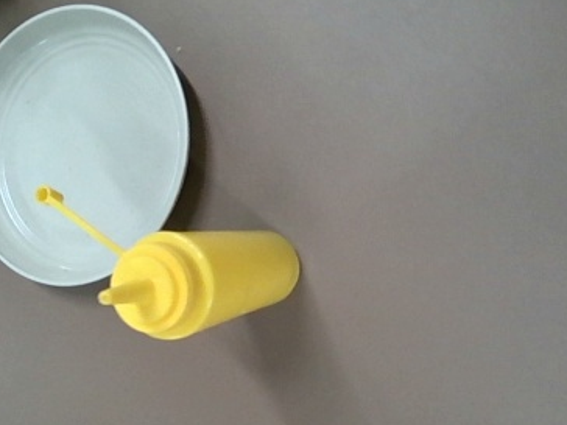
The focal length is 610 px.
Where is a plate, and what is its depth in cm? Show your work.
Pixel: (77, 103)
Endpoints: (73, 5), (73, 284)
Size in the image = 284 − 5 = 279 px
True size ≈ 19.5 cm
Distance from the camera = focal length × true size ÷ size in the image = 610 × 19.5 ÷ 279 = 42.6 cm
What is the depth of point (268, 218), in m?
0.387
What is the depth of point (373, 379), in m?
0.358
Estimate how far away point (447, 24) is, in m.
0.346
